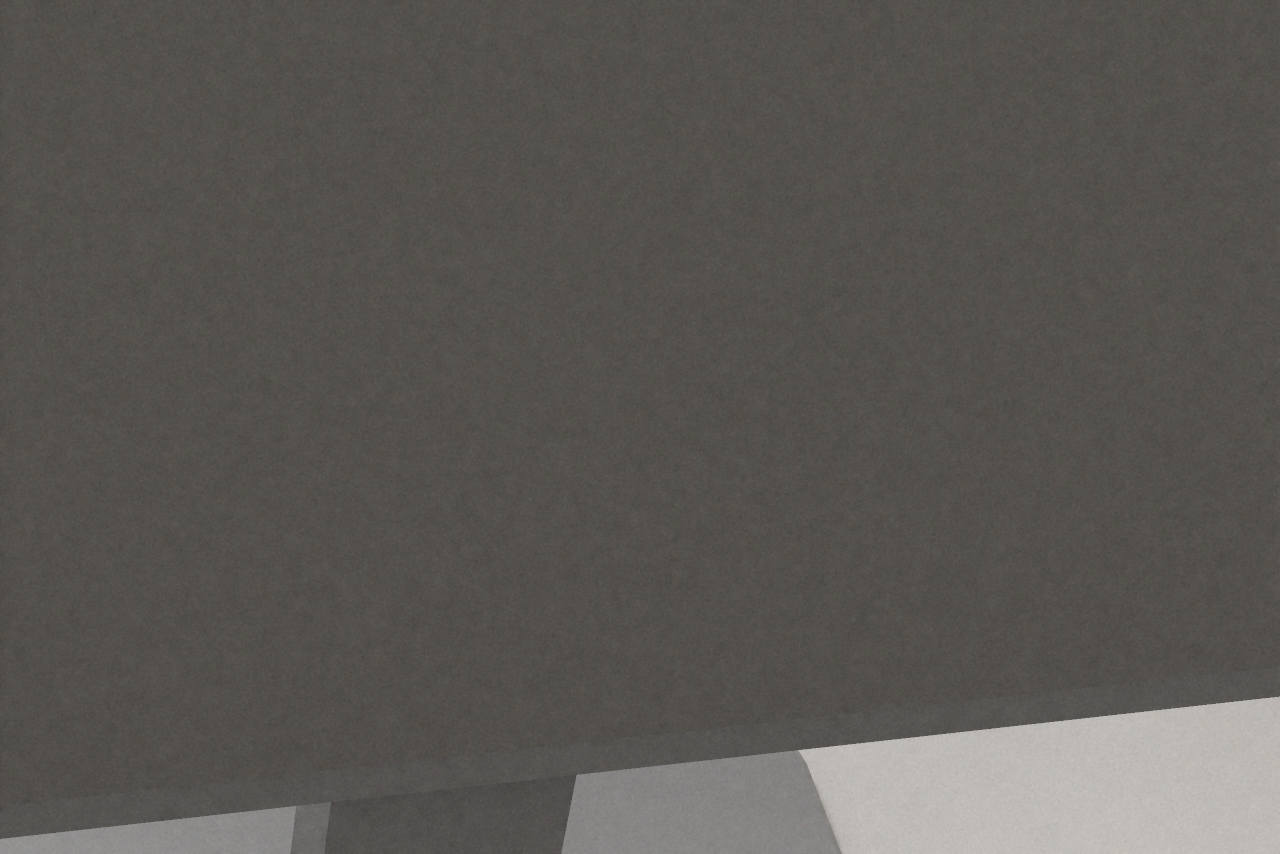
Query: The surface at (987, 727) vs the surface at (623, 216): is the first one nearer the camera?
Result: no
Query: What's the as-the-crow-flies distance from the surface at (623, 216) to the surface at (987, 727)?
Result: ~192mm
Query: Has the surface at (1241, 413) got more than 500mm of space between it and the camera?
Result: yes
